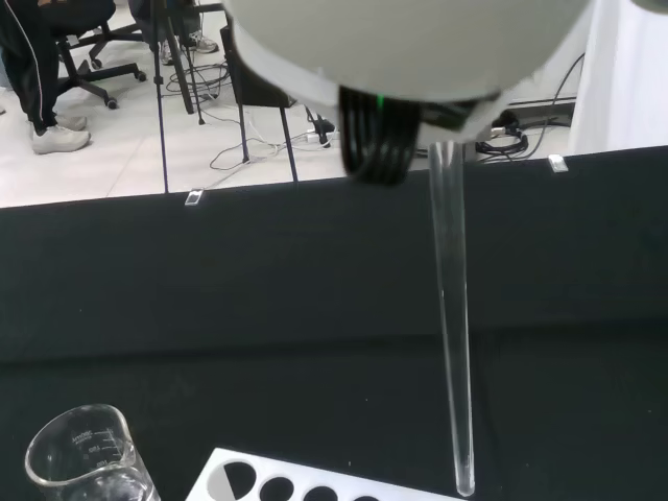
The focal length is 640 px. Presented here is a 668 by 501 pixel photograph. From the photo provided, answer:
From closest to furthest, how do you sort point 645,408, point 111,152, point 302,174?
1. point 645,408
2. point 302,174
3. point 111,152

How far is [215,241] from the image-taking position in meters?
0.80

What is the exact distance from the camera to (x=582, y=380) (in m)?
0.56

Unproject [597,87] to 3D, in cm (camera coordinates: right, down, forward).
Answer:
(65.7, -41.6, 162.4)

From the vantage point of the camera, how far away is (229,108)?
125.69 inches

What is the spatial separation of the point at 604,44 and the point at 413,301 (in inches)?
47.20

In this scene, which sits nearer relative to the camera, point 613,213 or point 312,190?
point 613,213

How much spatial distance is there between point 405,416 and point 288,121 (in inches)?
101.49

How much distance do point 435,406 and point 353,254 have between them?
0.25 m

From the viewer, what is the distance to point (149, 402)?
1.934 feet

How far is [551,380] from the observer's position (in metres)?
0.56

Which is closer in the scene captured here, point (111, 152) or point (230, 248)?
point (230, 248)

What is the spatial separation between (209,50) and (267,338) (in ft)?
11.48

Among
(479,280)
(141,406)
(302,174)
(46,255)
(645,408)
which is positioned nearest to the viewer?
(645,408)

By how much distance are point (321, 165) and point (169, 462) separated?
6.954ft

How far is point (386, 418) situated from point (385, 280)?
191 millimetres

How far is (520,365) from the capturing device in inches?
22.77

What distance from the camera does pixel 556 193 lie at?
0.81 metres

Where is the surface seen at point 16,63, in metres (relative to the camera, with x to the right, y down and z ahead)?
(-1.449, -0.854, 2.908)

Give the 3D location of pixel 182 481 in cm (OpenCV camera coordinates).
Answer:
(-12.4, 18.5, 51.5)

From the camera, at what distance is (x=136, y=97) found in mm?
3427

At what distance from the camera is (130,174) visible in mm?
2673

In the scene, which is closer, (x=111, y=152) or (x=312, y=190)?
(x=312, y=190)
